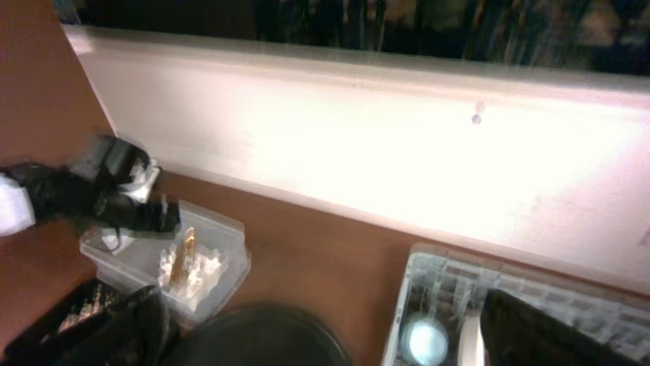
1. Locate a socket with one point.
I can't answer that: there isn't a socket in the photo.
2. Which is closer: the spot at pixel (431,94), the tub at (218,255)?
The spot at pixel (431,94)
